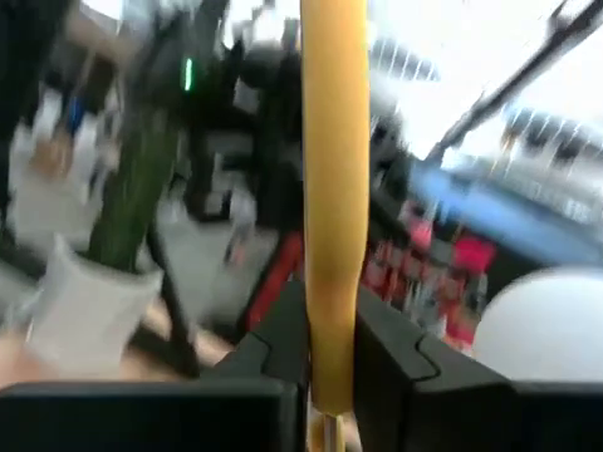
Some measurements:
Estimate the camera's range to the spot at pixel (x=128, y=432).
That's 35 millimetres.
Estimate the camera's range to the spot at pixel (x=436, y=357).
That's 65 millimetres.
Estimate the camera's range to the spot at pixel (x=511, y=200).
That's 4088 millimetres.
Estimate the camera's range to the spot at pixel (x=516, y=195).
That's 4086 millimetres.
Estimate the camera's range to the spot at pixel (x=520, y=128).
That's 4122 millimetres.
Estimate the camera's range to the spot at pixel (x=295, y=339).
That's 70 millimetres.
What's the straight distance from the spot at pixel (x=516, y=195) over to the spot at pixel (x=128, y=432)?
I'd say 4592 millimetres.
